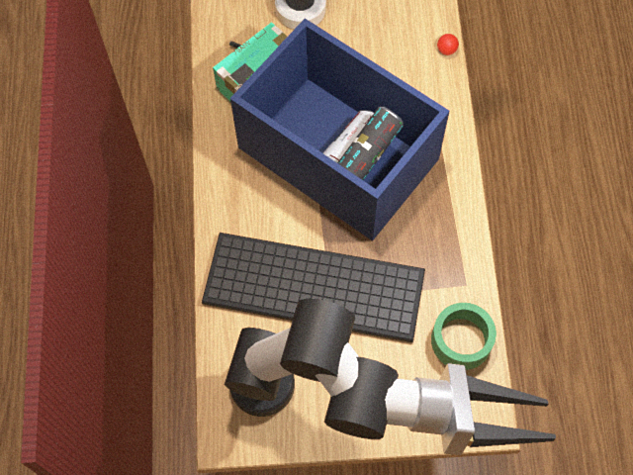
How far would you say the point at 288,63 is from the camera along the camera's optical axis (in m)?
1.747

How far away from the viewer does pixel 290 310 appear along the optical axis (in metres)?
1.674

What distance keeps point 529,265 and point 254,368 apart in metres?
1.344

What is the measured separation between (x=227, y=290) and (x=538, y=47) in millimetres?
1585

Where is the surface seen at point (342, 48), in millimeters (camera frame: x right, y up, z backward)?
(44, 316, -1695)

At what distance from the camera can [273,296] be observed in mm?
1683

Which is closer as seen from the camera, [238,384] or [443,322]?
[238,384]

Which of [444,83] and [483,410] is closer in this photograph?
[483,410]

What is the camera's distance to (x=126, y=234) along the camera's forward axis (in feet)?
7.418

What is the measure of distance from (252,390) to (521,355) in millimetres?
1210

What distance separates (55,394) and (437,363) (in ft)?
1.996

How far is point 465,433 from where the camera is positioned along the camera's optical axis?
4.298ft

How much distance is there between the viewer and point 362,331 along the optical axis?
1.663 meters

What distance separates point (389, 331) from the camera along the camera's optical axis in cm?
166.1

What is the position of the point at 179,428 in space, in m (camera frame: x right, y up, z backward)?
(-0.336, -0.470, -2.477)

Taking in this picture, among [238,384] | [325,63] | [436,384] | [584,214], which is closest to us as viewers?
[436,384]

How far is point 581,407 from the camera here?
249.1 cm
